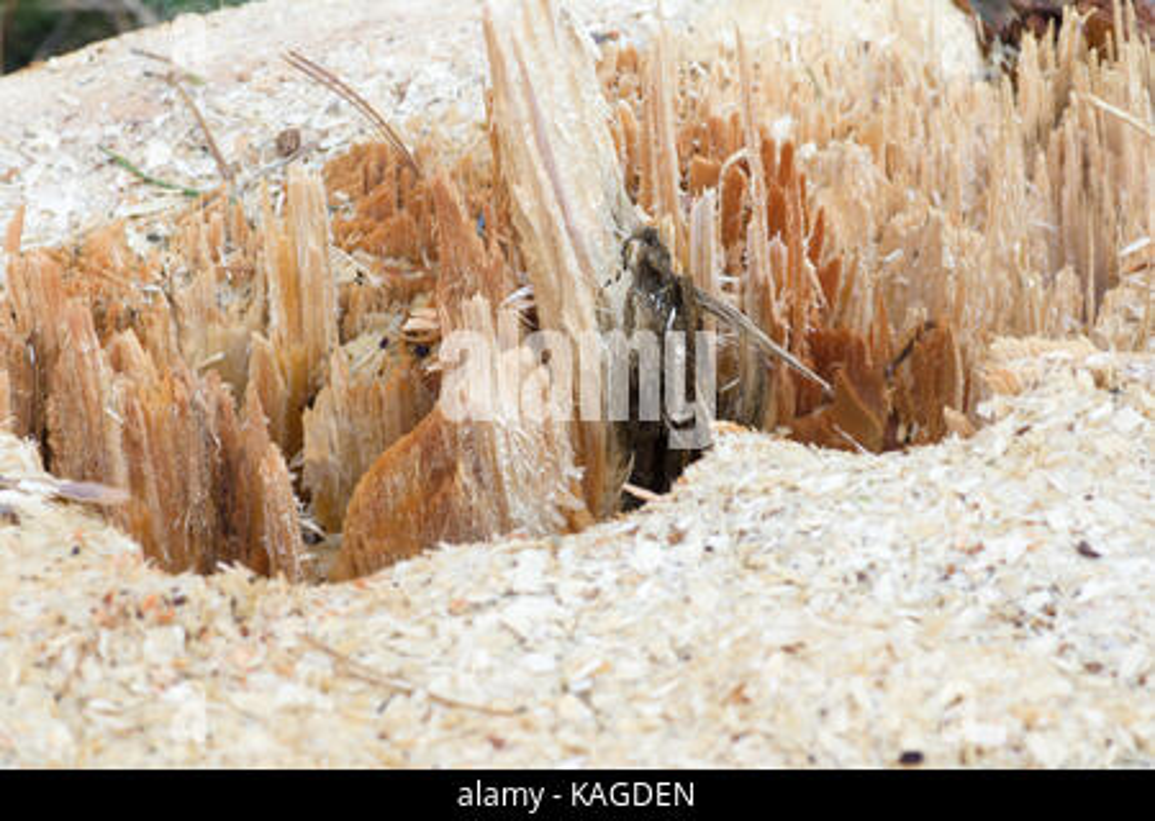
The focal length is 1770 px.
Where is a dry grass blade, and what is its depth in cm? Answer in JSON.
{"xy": [399, 683], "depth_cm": 41.6}
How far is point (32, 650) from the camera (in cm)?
42.1
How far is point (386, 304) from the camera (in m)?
0.60
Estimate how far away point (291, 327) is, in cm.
56.8
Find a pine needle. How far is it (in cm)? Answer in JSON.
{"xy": [150, 178], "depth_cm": 71.9}
